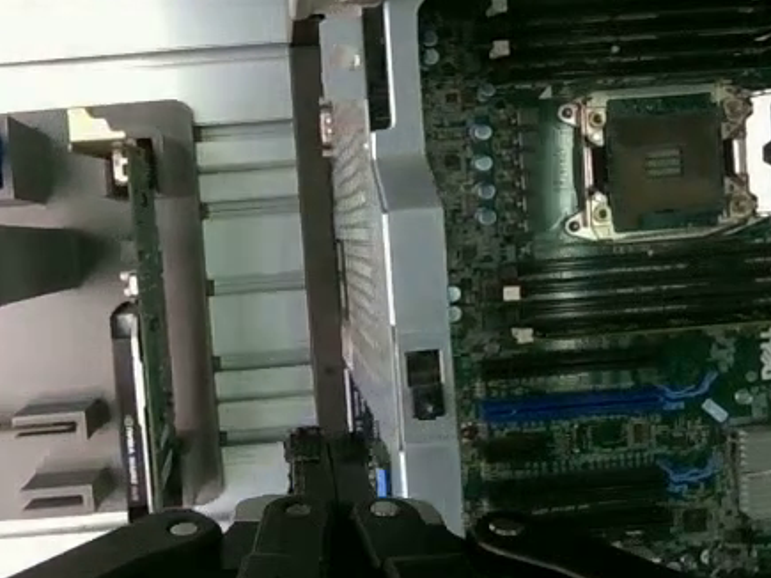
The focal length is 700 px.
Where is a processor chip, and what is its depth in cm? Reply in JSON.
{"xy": [663, 155], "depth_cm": 34.2}
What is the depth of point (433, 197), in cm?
19.6
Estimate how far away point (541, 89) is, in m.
0.341
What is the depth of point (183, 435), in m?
0.353
